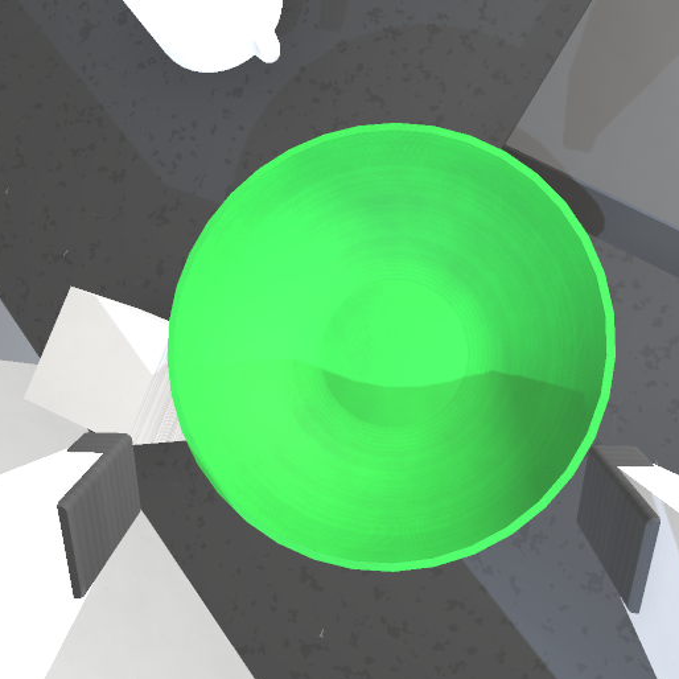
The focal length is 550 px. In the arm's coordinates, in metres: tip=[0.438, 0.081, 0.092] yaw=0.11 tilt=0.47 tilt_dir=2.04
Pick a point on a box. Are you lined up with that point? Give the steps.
Box: pixel (670, 160)
Where the gripper would land: (414, 446)
Offset right in the image ≈ 0.101 m
Offset up in the image ≈ 0.116 m
Image right, in the arm's axes = (cos(yaw), sin(yaw)) = (cos(0.11), sin(0.11)) = (0.994, 0.110)
Image up, in the arm's axes = (-sin(yaw), cos(yaw)) = (-0.110, 0.994)
Move = offset right × image right + offset up × image up = 0.101 × (0.994, 0.110) + 0.116 × (-0.110, 0.994) = (0.088, 0.126) m
Goal = tip + move = (0.438, 0.081) + (0.088, 0.126) = (0.526, 0.207) m
Distance to move = √(0.088² + 0.126²) = 0.154 m
Lined up (within 0.02 m)? 0.154 ≥ 0.02, so no
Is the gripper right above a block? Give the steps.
Block: pixel (107, 370)
Where the gripper would land: (414, 446)
Offset right in the image ≈ -0.127 m
Offset up in the image ≈ 0.030 m
Image right, in the arm's axes = (cos(yaw), sin(yaw)) = (cos(0.11), sin(0.11)) = (0.994, 0.110)
Image up, in the arm's axes = (-sin(yaw), cos(yaw)) = (-0.110, 0.994)
Move = offset right × image right + offset up × image up = -0.127 × (0.994, 0.110) + 0.030 × (-0.110, 0.994) = (-0.130, 0.016) m
Goal = tip + move = (0.438, 0.081) + (-0.130, 0.016) = (0.308, 0.097) m
Distance to move = √((-0.130)² + 0.016²) = 0.131 m
Lined up (within 0.02 m)? 0.131 ≥ 0.02, so no
